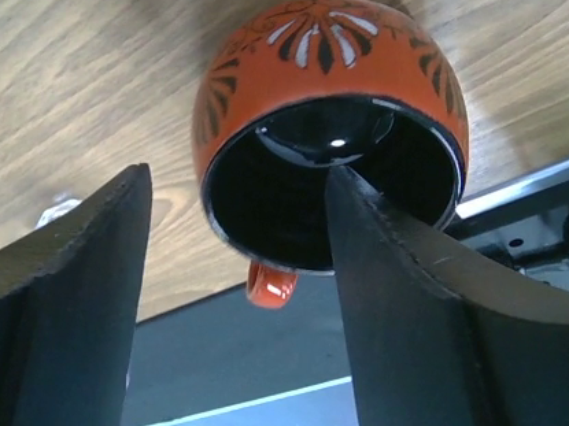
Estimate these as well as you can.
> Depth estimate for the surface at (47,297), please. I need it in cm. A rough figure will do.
8 centimetres
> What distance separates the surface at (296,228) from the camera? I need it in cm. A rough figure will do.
19 centimetres
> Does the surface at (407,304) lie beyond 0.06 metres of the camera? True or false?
true
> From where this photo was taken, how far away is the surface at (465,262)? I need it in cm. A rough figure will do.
9 centimetres
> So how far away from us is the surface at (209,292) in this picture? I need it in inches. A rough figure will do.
12 inches
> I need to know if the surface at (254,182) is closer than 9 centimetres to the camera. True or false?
false
